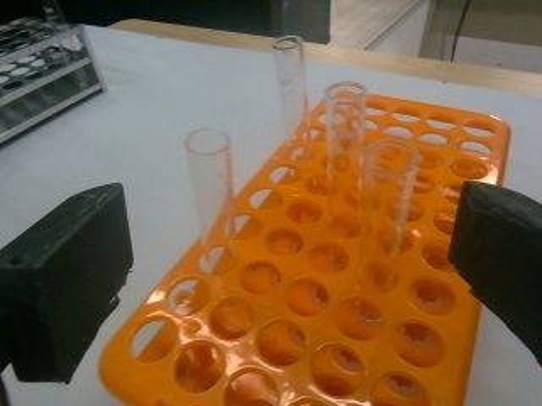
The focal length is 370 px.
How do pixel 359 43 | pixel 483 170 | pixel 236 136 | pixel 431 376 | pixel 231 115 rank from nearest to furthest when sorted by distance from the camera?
pixel 431 376
pixel 483 170
pixel 236 136
pixel 231 115
pixel 359 43

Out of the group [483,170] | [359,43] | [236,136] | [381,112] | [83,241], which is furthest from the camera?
[359,43]

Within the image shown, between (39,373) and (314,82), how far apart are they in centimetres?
38.3

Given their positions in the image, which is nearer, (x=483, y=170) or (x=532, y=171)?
(x=483, y=170)

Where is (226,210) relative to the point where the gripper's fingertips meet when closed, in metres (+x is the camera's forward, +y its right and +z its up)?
(0.030, -0.024, 0.003)

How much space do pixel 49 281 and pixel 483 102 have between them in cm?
38.3

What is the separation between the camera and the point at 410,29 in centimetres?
238.7

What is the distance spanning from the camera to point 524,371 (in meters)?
0.173

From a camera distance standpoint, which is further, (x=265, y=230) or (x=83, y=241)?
(x=265, y=230)

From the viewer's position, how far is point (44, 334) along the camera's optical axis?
63 millimetres

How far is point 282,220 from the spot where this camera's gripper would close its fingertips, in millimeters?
71

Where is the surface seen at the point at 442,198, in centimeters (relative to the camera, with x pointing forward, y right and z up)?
(18.8, 8.7, 0.2)

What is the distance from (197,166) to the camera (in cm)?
12.5

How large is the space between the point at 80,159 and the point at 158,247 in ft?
0.469

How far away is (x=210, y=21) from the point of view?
1361mm

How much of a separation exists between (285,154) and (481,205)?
15.4cm

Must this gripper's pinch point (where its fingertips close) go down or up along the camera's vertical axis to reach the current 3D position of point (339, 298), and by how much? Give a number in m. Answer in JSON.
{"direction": "down", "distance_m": 0.032}

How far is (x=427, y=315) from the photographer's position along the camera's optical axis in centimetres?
14.1

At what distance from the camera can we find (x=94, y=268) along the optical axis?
0.250 ft

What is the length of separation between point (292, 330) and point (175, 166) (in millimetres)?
201

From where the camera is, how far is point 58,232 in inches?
2.74

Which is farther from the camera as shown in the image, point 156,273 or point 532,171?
point 532,171

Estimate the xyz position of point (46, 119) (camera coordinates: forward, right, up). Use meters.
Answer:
(0.382, -0.237, 0.089)

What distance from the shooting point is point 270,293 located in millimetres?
154

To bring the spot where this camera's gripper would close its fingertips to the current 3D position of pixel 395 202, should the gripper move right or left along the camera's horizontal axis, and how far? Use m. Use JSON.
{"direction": "right", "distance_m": 0.037}

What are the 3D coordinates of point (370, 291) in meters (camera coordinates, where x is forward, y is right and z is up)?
(0.152, 0.041, -0.037)

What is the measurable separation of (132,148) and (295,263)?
22.8cm
